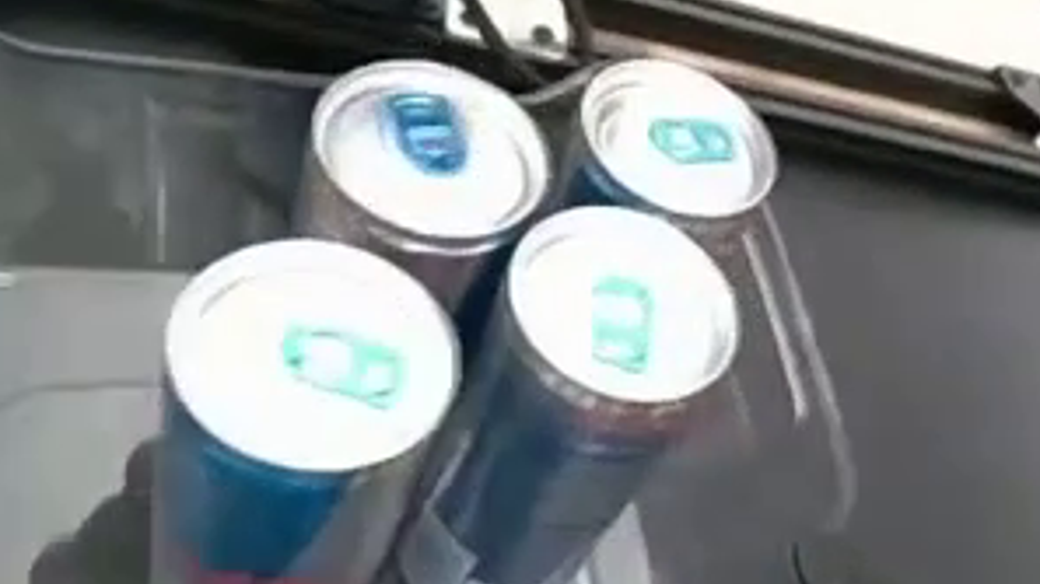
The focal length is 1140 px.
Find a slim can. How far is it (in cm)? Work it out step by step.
Position in the image: (425, 148)
Opposite edges: (313, 116), (524, 226)
Span in pixels = sqrt((524 - 313)**2 + (226 - 116)**2) = 238 px
Real span ~ 5.1 cm
Distance from the camera = focal length * real span / span in pixels = 1140 * 5.1 / 238 = 24.4 cm
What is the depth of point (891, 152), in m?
0.545
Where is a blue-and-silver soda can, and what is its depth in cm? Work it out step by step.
Position in the image: (309, 337)
Opposite edges: (163, 436), (426, 443)
Span in pixels = sqrt((426 - 163)**2 + (443 - 436)**2) = 263 px
Real span ~ 4.8 cm
Distance from the camera = focal length * real span / span in pixels = 1140 * 4.8 / 263 = 20.8 cm
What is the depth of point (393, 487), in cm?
22.4
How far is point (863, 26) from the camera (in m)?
0.594
